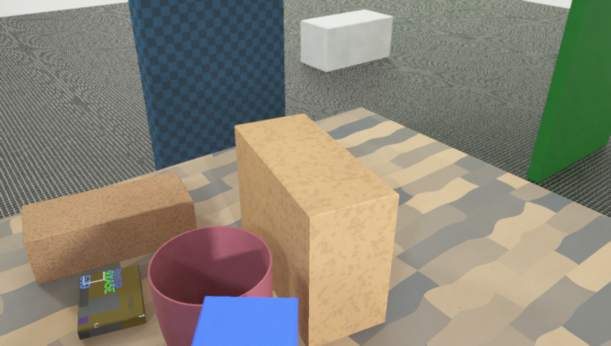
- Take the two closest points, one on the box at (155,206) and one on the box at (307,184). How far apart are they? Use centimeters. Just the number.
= 3.4
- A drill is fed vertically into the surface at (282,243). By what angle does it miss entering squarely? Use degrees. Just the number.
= 90
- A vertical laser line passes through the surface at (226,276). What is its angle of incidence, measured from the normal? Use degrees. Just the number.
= 85
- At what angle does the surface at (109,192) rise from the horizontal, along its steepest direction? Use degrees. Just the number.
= 0
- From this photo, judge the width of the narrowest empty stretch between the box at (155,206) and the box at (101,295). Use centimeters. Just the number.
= 1.4
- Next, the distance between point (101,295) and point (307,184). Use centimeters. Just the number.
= 16.0
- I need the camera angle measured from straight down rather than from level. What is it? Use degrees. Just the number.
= 60
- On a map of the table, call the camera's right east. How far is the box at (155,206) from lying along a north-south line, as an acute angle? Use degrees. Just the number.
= 62
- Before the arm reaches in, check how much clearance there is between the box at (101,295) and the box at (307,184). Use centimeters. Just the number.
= 8.0
